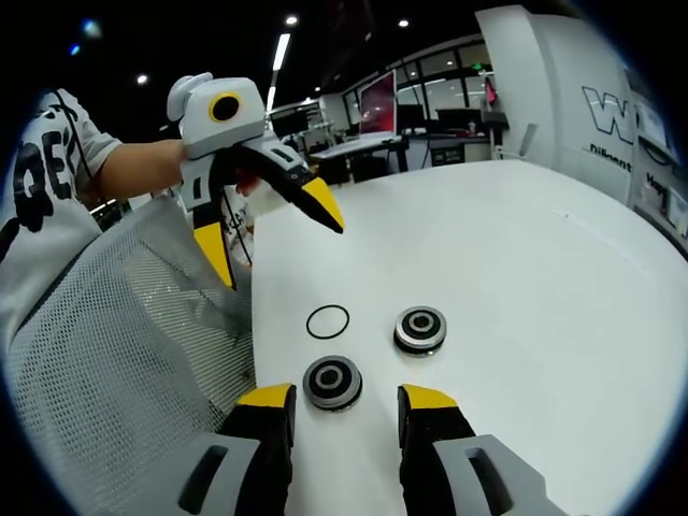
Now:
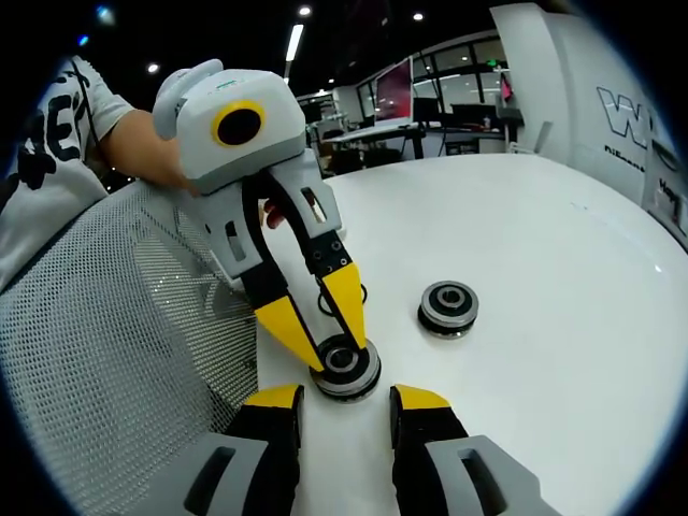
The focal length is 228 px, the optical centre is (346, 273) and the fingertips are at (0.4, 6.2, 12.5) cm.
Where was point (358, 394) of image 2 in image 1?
[345, 405]
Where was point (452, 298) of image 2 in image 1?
[422, 322]
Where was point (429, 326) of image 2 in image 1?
[403, 347]
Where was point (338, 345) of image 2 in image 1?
[326, 365]
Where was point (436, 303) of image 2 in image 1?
[408, 328]
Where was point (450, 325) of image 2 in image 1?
[422, 346]
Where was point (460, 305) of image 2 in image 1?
[430, 329]
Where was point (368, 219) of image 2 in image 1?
[351, 238]
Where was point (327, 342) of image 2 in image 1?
[316, 363]
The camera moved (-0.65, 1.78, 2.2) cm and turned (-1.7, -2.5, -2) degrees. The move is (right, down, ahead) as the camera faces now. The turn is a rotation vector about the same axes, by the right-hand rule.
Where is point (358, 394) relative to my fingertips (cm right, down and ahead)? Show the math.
Match in image 1: (345, 405)
Lens distortion: too large to triangulate
Depth ≈ 11.6 cm
Right of the camera ≈ 0.7 cm
Down from the camera ≈ 6.9 cm
Offset = (right, down, depth) − fingertips = (0.7, 6.9, 11.6) − (0.4, 6.2, 12.5) = (0.3, 0.7, -0.9) cm
Between the fingers? yes
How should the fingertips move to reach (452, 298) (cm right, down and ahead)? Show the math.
Match in image 1: (422, 322)
Lens distortion: too large to triangulate
Depth ≈ 14.4 cm
Right of the camera ≈ 7.3 cm
Down from the camera ≈ 1.7 cm
Offset = (right, down, depth) − fingertips = (7.3, 1.7, 14.4) − (0.4, 6.2, 12.5) = (6.9, -4.5, 1.9) cm
Between the fingers? no
